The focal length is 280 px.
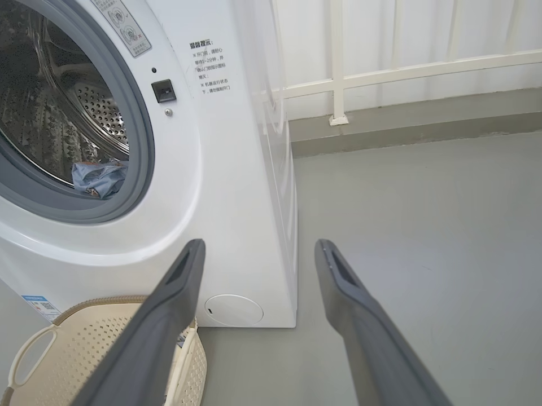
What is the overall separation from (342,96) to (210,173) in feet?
2.799

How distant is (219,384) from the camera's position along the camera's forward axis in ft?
1.535

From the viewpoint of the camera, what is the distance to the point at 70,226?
42.3cm

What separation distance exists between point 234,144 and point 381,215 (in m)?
0.572

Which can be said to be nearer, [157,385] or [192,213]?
[157,385]

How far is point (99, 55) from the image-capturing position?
0.260m

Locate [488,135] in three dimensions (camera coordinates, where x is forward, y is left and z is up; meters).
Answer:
(0.987, -0.740, 0.233)

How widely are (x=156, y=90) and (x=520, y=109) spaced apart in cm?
118.7

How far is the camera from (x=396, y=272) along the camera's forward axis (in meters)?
0.599

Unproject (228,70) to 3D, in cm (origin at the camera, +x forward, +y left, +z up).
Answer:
(25.3, 3.9, 12.2)

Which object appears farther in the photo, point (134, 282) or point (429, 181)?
point (429, 181)

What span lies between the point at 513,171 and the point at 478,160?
9.6cm

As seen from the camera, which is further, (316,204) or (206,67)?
(316,204)

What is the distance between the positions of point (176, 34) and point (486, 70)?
4.117ft

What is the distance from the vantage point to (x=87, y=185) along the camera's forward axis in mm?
436

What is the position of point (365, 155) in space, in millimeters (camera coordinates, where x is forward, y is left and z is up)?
(1029, -335, 169)

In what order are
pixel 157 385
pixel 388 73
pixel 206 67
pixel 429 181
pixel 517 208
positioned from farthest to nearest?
pixel 388 73
pixel 429 181
pixel 517 208
pixel 206 67
pixel 157 385

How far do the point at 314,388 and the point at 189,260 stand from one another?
461mm

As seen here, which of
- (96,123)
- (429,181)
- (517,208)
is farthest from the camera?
(429,181)

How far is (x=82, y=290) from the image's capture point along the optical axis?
49.6 centimetres

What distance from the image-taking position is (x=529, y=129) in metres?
0.963

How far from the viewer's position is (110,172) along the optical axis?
0.444 m

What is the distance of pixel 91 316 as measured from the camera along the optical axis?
1.626ft
